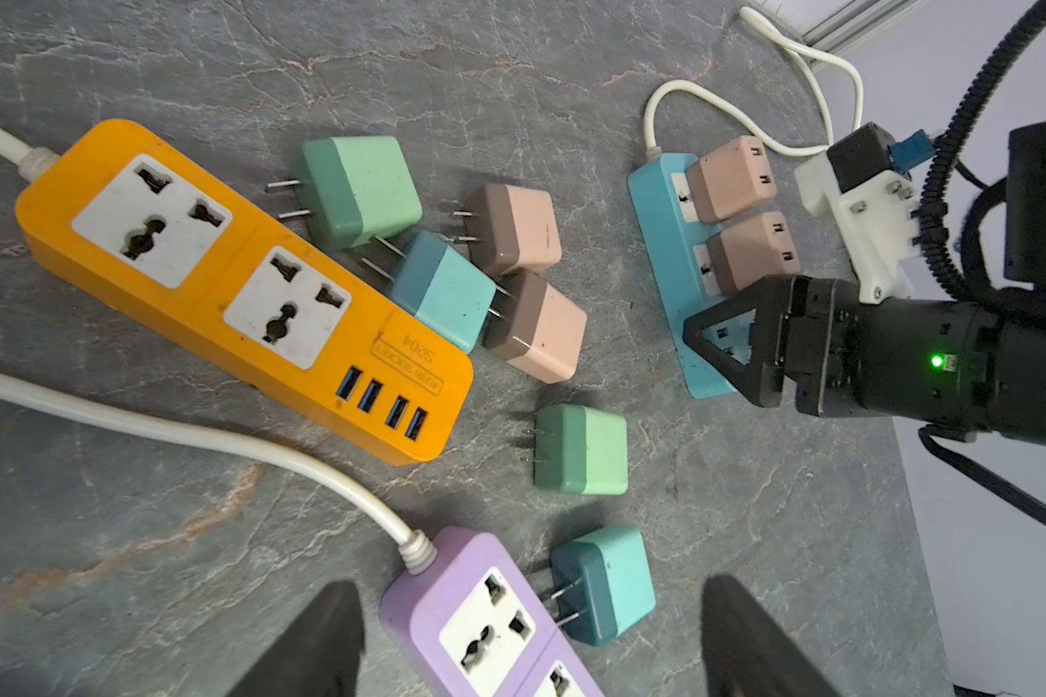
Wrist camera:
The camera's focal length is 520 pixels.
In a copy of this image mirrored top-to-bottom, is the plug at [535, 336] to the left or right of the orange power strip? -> Right
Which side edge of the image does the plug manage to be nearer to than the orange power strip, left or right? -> Right
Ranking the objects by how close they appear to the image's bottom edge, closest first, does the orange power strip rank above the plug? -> No
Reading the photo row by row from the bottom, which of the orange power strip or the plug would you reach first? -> The plug
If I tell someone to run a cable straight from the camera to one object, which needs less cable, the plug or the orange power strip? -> The orange power strip
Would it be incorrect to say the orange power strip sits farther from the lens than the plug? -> Yes
